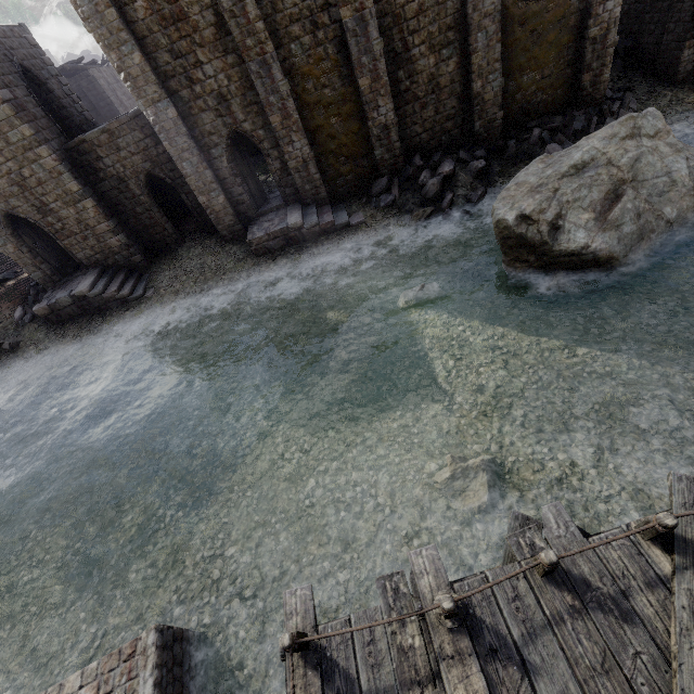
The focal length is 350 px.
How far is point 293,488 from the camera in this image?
9898 mm

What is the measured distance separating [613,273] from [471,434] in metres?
7.45

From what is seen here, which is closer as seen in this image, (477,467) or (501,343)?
(477,467)

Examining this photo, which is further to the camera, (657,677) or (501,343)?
(501,343)

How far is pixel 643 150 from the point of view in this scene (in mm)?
11633

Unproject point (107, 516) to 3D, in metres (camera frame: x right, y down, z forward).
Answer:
(-7.61, 5.40, 11.05)

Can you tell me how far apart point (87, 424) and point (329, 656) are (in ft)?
45.8

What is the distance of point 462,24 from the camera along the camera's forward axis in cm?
1471

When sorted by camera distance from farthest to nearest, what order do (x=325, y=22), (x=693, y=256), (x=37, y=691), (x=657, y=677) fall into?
1. (x=325, y=22)
2. (x=693, y=256)
3. (x=37, y=691)
4. (x=657, y=677)

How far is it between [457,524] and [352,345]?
7.00 m

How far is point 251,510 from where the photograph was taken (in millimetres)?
9805

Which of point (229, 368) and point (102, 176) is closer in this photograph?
point (229, 368)

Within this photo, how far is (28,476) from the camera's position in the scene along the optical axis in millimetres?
13266

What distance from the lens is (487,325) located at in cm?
1197

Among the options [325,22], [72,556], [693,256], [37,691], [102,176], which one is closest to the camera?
[37,691]

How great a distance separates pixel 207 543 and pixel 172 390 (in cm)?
683

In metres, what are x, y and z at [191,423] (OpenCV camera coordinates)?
(-5.72, 2.81, 12.76)

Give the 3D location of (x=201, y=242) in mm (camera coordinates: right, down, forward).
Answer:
(-8538, -6125, 20312)

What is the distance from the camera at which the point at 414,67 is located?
50.9 feet

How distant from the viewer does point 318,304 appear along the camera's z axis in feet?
50.0

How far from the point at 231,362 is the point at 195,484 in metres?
5.03

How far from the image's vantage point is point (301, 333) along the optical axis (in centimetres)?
1431

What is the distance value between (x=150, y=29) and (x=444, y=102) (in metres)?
12.8
